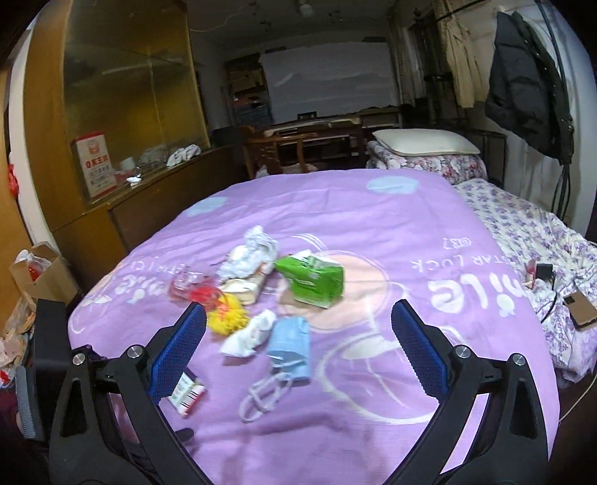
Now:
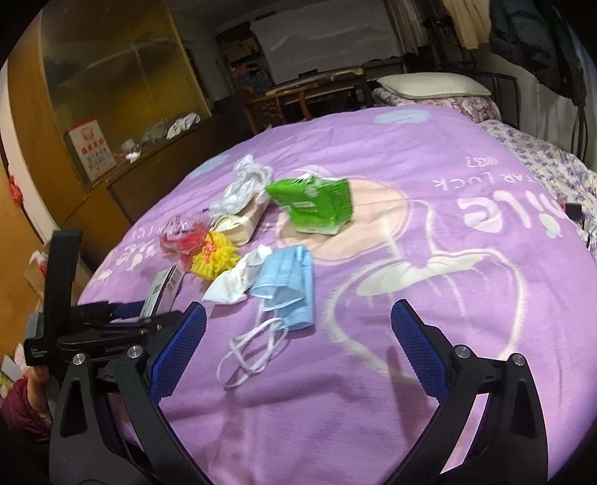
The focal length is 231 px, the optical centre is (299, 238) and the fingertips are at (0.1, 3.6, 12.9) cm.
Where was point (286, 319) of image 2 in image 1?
[290, 373]
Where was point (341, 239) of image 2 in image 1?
[332, 313]
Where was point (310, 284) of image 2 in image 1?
[308, 348]
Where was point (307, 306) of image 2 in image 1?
[306, 365]
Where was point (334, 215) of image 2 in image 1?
[328, 293]
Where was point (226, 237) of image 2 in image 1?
[237, 299]
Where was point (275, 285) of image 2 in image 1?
[285, 350]
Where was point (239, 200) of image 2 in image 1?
[248, 267]
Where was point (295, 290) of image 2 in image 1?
[299, 354]
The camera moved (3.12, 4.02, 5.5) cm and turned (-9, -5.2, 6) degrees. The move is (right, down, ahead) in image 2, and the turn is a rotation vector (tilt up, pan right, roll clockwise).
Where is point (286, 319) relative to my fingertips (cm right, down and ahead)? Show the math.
Same point in image 1: (290, 373)
Lens distortion: noticeable, but triangulation still works here
Without the rotation = (290, 373) rotated by (9, 5.2, -6) degrees = (322, 328)
Disparity in x = 322 − 286 = 36 px
Pixels from centre = 322 − 299 = 23 px
Depth = (focal length × move right − pixels from centre × move ahead) ÷ disparity = (231 × 3.12 − 23 × 5.5) ÷ 36 = (720.72 − 126.5) ÷ 36 = 594.22 ÷ 36 = 16.5 cm
Right of the camera ≈ -1.0 cm
Down from the camera ≈ 6.0 cm
Offset = (right, down, depth) − fingertips = (-1.0, 6.0, 16.5) − (0.1, 3.6, 12.9) = (-1.1, 2.4, 3.6) cm
Would closing now pinch that exact spot? no
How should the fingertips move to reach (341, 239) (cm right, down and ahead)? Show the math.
Same point in image 1: (332, 313)
Lens distortion: too large to triangulate
Estimated depth ≈ 21.7 cm
Right of the camera = (x − centre x) × depth ÷ focal length = (341 − 299) × 21.7 ÷ 231 = 3.9 cm
Down from the camera = (y − centre y) × depth ÷ focal length = (239 − 238) × 21.7 ÷ 231 = 0.1 cm
Offset = (right, down, depth) − fingertips = (3.9, 0.1, 21.7) − (0.1, 3.6, 12.9) = (3.8, -3.5, 8.8) cm
Would closing now pinch that exact spot? no
